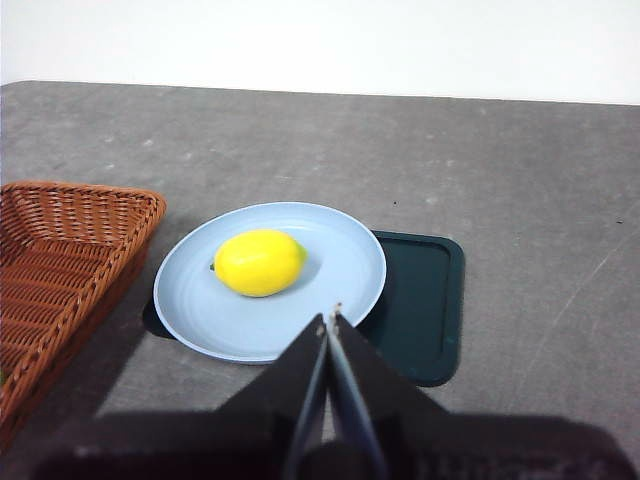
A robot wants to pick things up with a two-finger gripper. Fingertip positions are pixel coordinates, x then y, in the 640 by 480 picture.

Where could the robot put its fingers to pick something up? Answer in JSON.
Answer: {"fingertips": [[212, 273], [314, 265]]}

